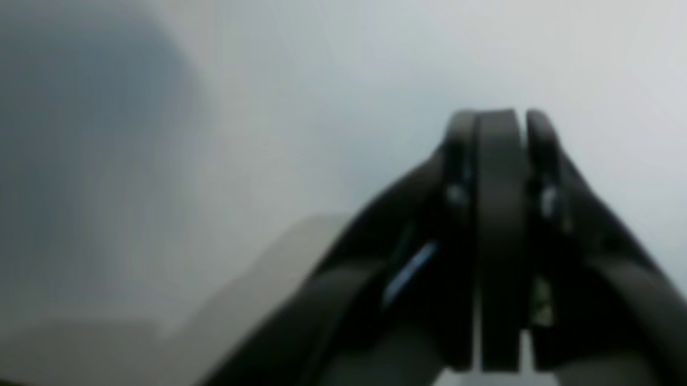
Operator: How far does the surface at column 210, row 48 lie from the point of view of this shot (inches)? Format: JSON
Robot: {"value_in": 8.9}
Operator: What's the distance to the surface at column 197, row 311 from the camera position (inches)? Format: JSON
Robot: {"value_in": 8.7}
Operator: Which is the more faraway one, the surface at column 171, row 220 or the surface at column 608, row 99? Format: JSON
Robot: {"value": "surface at column 171, row 220"}
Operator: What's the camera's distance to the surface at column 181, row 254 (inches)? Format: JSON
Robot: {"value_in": 8.8}
